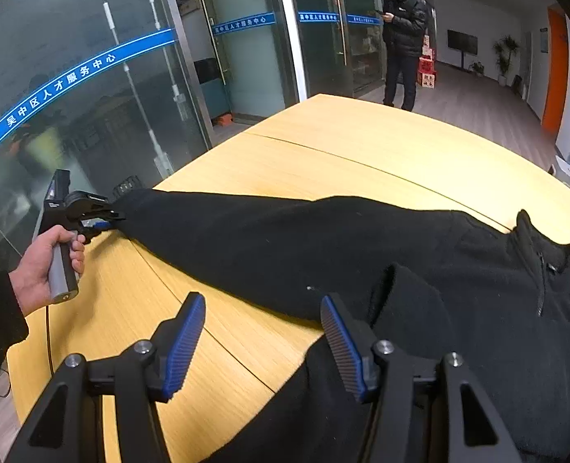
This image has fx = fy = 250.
The distance from the camera to the black fleece jacket near (x=456, y=280) is 25.4 cm.
From the lens, the surface at (x=341, y=168) is about 46.4 cm away.
From the lens, the surface at (x=264, y=83) is about 225.4 cm away.
From where the picture was taken, the yellow wooden table near (x=354, y=149) is about 51.2 cm away.
